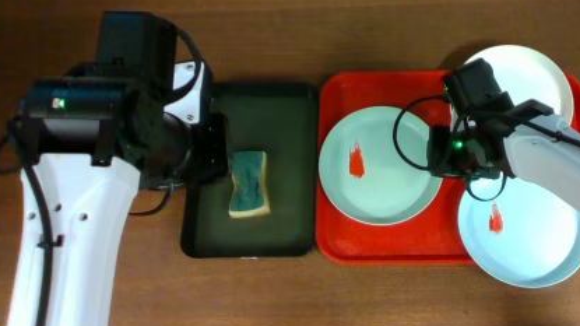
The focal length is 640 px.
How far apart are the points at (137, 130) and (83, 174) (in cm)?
4.7
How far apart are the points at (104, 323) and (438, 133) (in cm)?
50.3
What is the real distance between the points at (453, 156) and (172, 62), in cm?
40.0
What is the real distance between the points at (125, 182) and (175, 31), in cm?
16.5
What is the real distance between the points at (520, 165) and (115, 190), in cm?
38.7
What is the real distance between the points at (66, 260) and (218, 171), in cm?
21.0
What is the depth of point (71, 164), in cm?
42.3
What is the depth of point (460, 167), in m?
0.83
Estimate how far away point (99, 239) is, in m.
0.42
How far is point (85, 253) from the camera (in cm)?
40.9
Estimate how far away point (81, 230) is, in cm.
41.2
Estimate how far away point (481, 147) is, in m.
0.68
